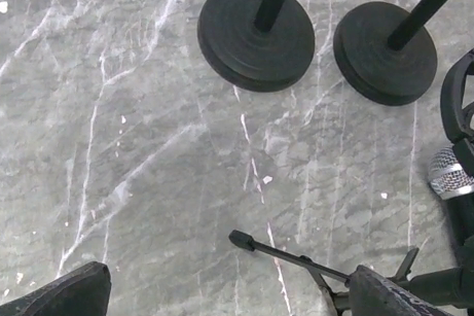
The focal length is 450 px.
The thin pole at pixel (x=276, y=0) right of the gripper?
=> Yes
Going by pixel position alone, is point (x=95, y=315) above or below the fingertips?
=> Below
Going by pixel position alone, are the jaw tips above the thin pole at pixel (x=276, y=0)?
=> No
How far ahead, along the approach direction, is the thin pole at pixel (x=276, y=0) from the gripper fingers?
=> 28.2 centimeters
